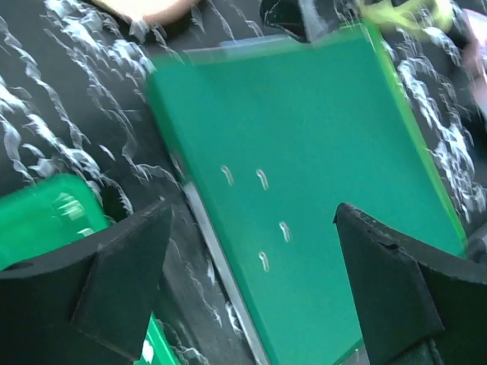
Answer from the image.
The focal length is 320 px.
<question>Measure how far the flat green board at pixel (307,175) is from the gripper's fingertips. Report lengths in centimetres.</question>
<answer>about 18.9 cm</answer>
